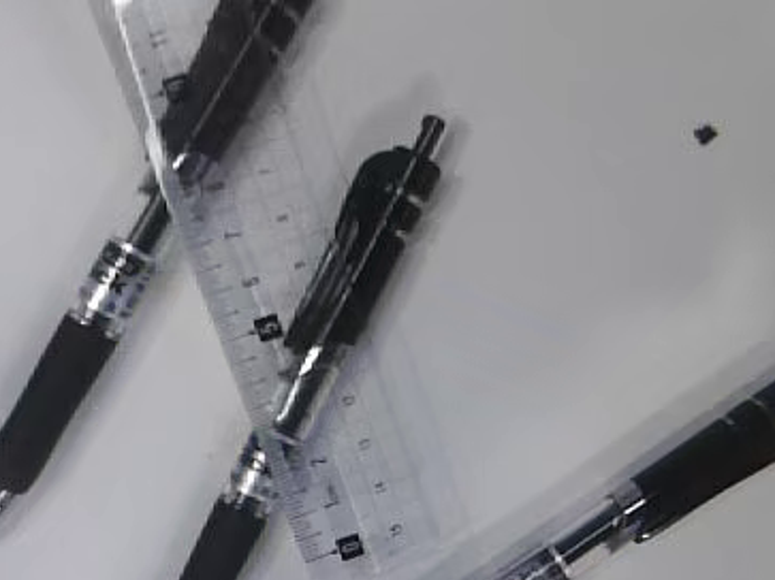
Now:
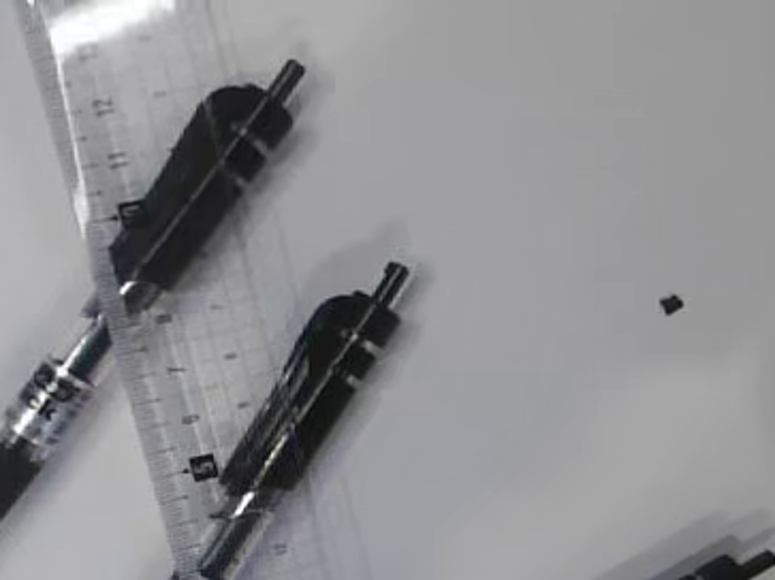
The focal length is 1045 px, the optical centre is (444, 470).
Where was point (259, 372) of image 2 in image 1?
[311, 231]
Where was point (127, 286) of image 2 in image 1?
[179, 159]
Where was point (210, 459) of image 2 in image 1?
[273, 319]
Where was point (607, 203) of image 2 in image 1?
[633, 36]
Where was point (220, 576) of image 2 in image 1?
[295, 432]
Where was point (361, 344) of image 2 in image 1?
[406, 198]
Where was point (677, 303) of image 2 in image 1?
[711, 133]
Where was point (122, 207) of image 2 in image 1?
[167, 83]
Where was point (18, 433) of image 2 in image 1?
[92, 309]
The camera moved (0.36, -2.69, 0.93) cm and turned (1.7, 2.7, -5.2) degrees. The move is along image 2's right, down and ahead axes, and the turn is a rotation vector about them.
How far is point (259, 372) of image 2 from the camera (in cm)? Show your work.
In image 1: (311, 231)
Lens distortion: small
With the camera's turn undone = (311, 231) rotated by (-1.7, -2.7, 5.2) degrees = (283, 249)
Shift in y = 249 - 372 = -123 px
Pixels from centre = 249 - 470 = -221 px
Depth = (focal length · move down - pixels from centre · move ahead) / shift = (1045 · (-2.69) - (-221) · 0.93) / (-123) = (-2811.05 - (-205.53)) / (-123) = -2605.52 / (-123) = 21.2 cm
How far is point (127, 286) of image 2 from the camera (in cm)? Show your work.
In image 1: (179, 159)
Lens distortion: small
With the camera's turn undone = (179, 159) rotated by (-1.7, -2.7, 5.2) degrees = (157, 164)
Shift in y = 164 - 286 = -122 px
Pixels from centre = 164 - 470 = -306 px
Depth = (focal length · move down - pixels from centre · move ahead) / shift = (1045 · (-2.69) - (-306) · 0.93) / (-122) = (-2811.05 - (-284.58)) / (-122) = -2526.47 / (-122) = 20.7 cm
